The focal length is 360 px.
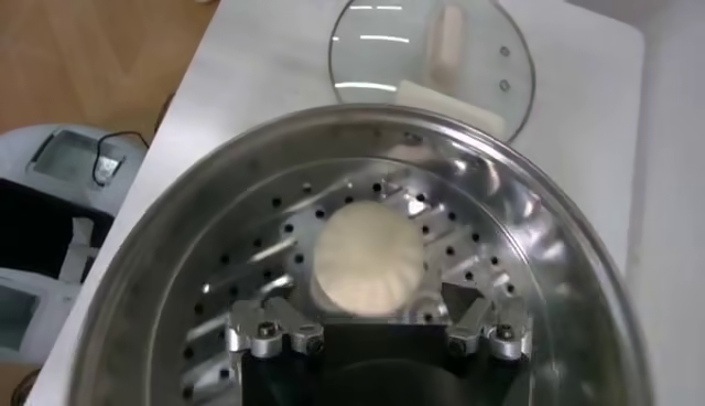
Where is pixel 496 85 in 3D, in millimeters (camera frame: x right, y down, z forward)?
(190, -162, 489)

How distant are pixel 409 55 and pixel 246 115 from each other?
23.0 centimetres

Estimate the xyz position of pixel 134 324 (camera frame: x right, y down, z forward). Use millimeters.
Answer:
(-129, 70, 209)

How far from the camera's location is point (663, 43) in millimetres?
527

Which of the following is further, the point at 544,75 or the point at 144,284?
the point at 544,75

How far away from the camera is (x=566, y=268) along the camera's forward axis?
0.762ft

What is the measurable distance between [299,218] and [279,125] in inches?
3.28

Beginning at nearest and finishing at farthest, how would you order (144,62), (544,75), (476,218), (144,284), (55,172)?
1. (144,284)
2. (476,218)
3. (544,75)
4. (55,172)
5. (144,62)

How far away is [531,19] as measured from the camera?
1.735 feet

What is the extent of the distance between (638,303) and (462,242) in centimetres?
31.1

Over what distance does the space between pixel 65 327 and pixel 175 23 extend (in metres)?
1.23

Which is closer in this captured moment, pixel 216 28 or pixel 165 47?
pixel 216 28

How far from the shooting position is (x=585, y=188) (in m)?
0.47

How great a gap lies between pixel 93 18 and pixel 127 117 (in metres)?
0.40

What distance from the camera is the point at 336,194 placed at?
28.0 centimetres

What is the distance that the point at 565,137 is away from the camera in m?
0.49

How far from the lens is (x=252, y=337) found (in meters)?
0.14

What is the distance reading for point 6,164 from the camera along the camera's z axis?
2.751 ft

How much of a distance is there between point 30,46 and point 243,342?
1566 mm

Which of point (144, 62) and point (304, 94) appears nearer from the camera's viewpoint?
point (304, 94)

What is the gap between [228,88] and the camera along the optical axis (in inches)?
17.66

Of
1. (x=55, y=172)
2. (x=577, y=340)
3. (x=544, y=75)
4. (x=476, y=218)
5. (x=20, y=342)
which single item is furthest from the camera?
(x=55, y=172)

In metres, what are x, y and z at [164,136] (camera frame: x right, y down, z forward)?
(-0.228, -0.081, 0.427)
